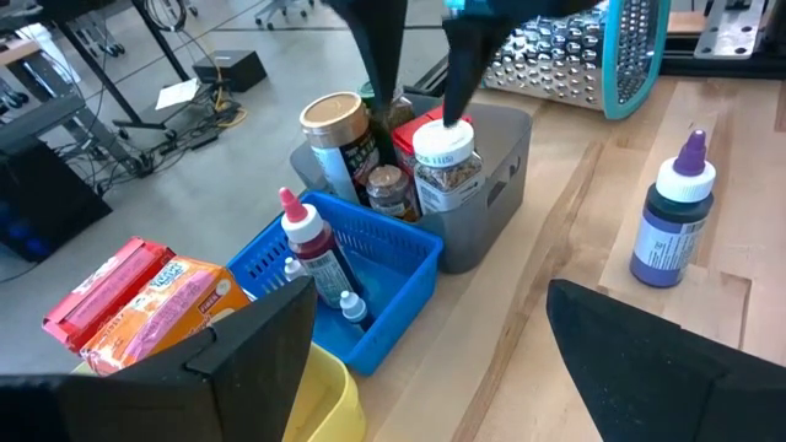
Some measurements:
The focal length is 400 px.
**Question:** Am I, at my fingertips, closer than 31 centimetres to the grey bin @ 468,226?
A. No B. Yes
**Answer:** B.

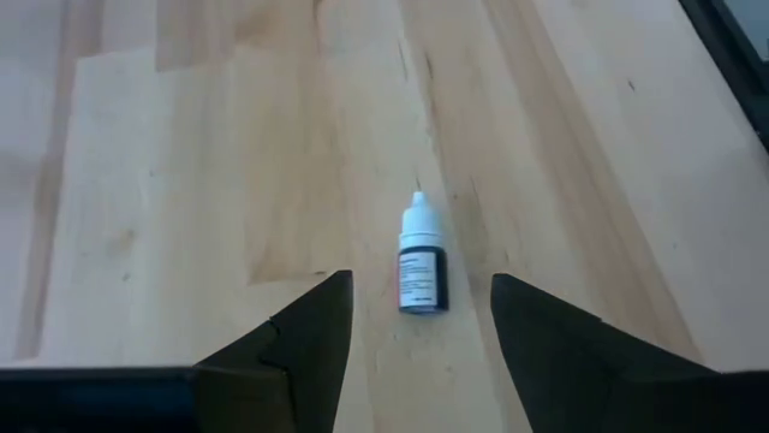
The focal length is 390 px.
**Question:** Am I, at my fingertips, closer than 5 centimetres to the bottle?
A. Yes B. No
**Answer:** A.

